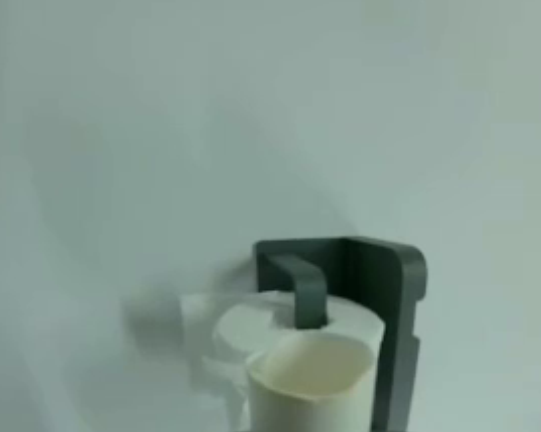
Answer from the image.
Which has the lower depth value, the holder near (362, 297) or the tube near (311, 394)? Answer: The nearer one is the tube.
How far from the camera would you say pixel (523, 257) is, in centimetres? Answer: That's 27.5 centimetres.
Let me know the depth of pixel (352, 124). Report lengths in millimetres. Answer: Maybe 244 millimetres.
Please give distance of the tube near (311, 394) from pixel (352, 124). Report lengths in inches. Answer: Roughly 8.4 inches.
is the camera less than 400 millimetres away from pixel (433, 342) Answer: yes
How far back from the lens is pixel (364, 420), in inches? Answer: Looks like 3.3 inches.
